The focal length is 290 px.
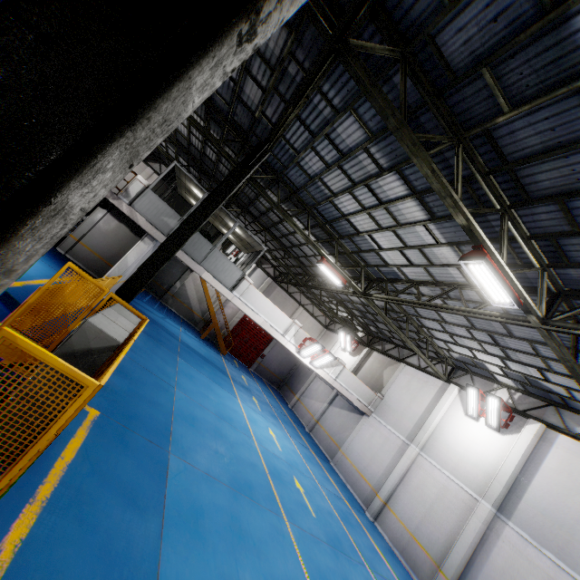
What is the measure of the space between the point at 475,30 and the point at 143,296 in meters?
22.5

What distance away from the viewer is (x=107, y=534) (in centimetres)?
429

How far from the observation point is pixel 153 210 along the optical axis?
13633 mm

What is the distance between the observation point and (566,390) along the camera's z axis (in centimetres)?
1076

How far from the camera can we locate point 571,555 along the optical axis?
9211 millimetres

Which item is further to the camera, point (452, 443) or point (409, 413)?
point (409, 413)

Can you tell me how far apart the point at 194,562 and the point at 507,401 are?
14585 millimetres

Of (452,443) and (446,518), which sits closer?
(446,518)

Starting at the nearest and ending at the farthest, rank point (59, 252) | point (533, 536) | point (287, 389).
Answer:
1. point (533, 536)
2. point (59, 252)
3. point (287, 389)

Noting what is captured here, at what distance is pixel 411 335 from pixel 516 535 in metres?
9.44

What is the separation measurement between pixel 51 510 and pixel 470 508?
1446cm

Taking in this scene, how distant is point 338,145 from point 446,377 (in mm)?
14255

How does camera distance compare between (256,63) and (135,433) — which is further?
(256,63)

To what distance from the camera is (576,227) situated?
568 cm

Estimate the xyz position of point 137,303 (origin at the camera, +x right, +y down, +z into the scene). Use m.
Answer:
(-9.69, 0.83, 18.41)

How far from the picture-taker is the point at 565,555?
930cm

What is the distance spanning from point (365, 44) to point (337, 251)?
8.94 metres

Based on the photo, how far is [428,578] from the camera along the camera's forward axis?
37.1 ft

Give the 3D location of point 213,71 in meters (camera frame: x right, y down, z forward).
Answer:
(-0.33, -0.93, 1.23)

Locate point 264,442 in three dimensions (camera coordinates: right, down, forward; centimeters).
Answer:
(-114, 674, 1280)

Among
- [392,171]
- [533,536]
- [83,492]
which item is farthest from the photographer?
[533,536]

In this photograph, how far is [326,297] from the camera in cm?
2409

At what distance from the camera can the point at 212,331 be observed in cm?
2686
